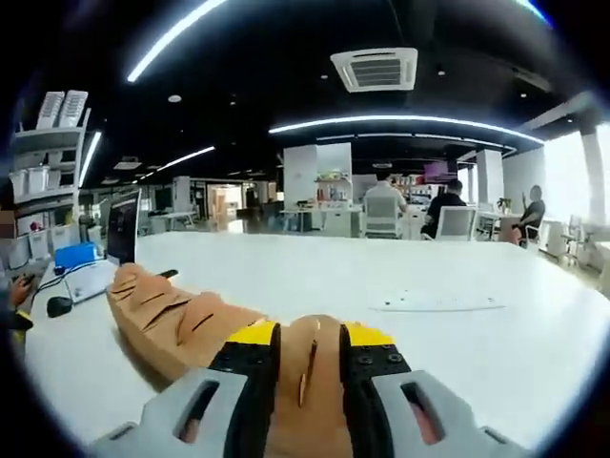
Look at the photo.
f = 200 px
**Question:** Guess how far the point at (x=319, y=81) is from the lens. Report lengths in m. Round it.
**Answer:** 2.21 meters

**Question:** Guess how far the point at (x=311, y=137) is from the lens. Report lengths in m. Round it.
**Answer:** 4.65 meters

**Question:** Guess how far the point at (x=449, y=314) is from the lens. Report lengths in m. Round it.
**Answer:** 0.26 meters

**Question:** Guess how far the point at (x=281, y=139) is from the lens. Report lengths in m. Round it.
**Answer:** 4.62 meters

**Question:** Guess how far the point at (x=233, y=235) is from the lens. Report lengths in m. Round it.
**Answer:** 1.11 meters

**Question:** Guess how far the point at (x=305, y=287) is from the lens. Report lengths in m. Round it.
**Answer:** 0.43 meters

